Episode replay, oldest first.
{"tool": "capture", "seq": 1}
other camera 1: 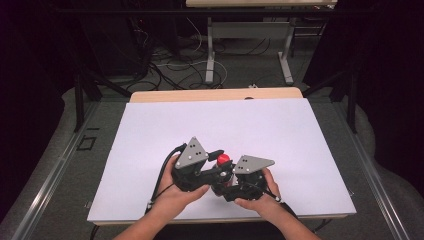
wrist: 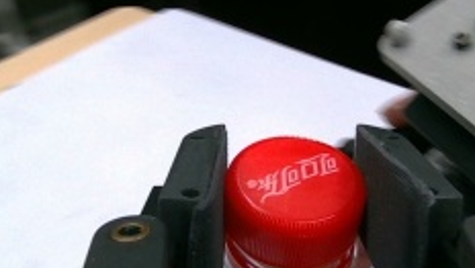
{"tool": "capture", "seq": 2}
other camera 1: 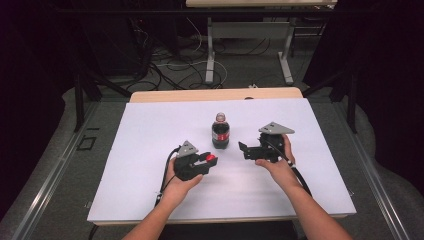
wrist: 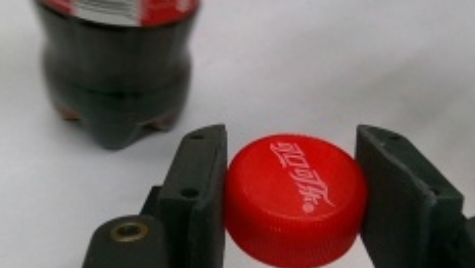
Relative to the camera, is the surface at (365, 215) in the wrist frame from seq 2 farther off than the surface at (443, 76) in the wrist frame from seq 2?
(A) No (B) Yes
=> (A)
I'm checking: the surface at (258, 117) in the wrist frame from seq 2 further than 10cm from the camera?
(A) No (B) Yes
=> (B)
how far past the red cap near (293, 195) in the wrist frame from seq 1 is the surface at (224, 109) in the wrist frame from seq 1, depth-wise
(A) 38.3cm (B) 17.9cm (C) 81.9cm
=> (A)
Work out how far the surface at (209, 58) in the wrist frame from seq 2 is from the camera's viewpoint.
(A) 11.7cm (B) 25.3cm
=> (B)
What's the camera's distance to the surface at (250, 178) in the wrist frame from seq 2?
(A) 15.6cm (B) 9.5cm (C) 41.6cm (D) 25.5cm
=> (B)
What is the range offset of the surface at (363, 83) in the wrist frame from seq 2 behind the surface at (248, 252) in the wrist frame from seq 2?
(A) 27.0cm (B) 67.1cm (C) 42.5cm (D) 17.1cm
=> (D)
